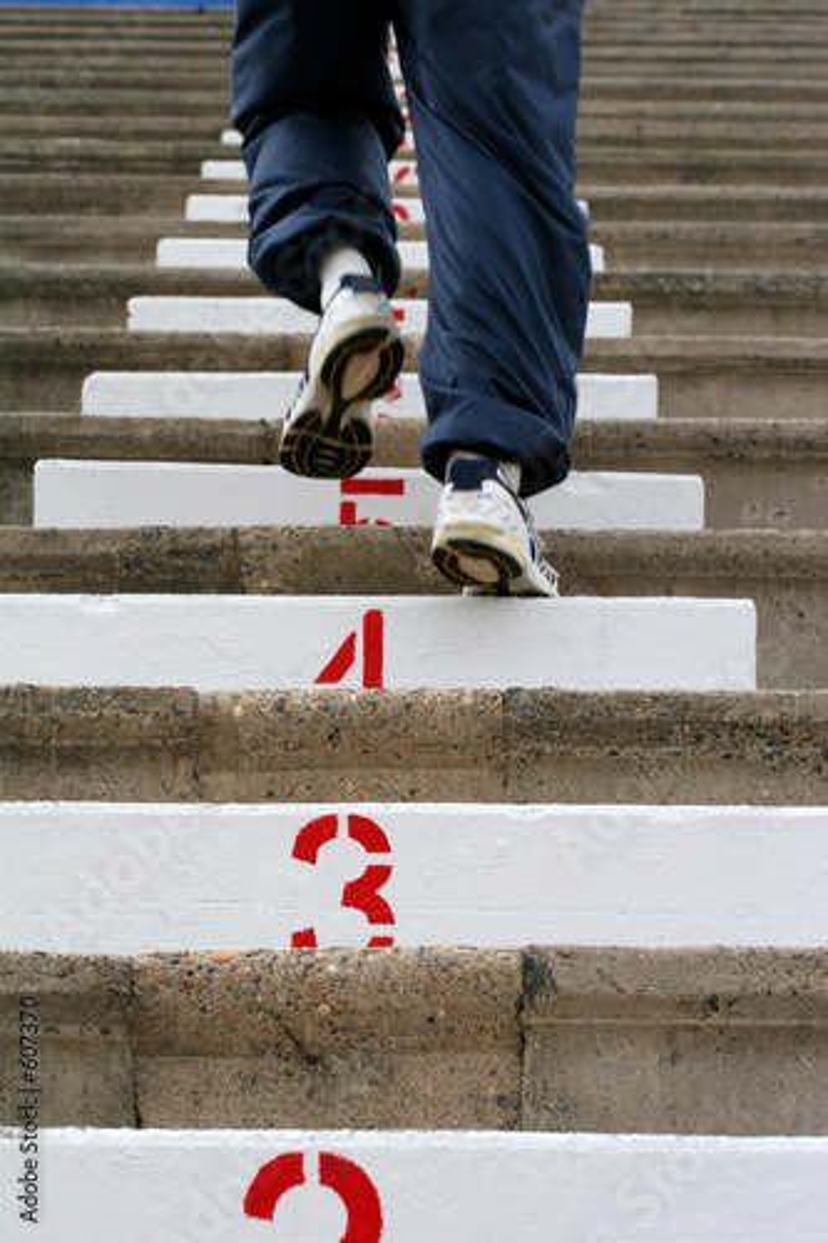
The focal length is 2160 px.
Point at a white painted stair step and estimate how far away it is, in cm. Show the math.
Position in the image: (329, 500)
Endpoints: (36, 495), (702, 500)
Apparent size = √((702 − 36)² + (500 − 495)²) = 666 px
True size ≈ 91.4 cm
Depth = focal length × true size / apparent size = 2160 × 91.4 / 666 = 296.4 cm
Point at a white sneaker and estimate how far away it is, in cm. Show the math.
Position in the image: (341, 384)
Endpoints: (314, 476), (374, 282)
Apparent size = √((374 − 314)² + (476 − 282)²) = 203 px
True size ≈ 23.8 cm
Depth = focal length × true size / apparent size = 2160 × 23.8 / 203 = 253.2 cm
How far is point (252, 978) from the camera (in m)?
2.08
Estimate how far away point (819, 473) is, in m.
3.07
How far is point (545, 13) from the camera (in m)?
2.52
